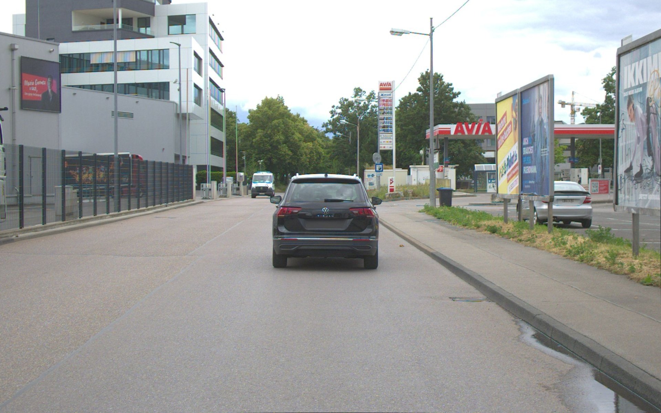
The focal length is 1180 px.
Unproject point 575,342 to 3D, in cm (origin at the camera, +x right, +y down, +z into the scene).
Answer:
(230, 130, 1099)

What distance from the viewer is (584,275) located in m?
17.4

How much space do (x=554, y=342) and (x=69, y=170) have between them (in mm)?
24105

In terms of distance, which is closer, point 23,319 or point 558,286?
point 23,319

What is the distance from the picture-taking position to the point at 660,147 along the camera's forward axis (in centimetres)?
1824

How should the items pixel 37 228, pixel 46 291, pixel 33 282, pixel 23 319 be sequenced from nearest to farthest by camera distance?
pixel 23 319, pixel 46 291, pixel 33 282, pixel 37 228

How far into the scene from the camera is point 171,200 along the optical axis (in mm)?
56599

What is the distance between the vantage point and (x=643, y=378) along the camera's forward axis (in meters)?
8.82

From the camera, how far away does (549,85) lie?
1068 inches

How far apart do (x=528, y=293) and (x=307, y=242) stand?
4.73m

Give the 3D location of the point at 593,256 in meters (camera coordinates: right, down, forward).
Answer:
(4.48, 0.92, 19.94)

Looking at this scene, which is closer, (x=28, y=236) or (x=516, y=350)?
(x=516, y=350)

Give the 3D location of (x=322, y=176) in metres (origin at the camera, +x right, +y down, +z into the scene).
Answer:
(-0.11, -0.43, 19.52)

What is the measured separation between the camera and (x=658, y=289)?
15328 millimetres

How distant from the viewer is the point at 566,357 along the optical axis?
10370 mm

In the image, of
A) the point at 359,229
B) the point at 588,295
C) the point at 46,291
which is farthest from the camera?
the point at 359,229

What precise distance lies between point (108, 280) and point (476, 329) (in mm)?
6849

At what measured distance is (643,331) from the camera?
11037 mm

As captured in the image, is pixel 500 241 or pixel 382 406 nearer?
pixel 382 406

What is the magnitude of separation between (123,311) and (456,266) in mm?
8636

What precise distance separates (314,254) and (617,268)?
15.7 feet

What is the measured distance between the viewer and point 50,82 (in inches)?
2705

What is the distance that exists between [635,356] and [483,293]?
664 centimetres
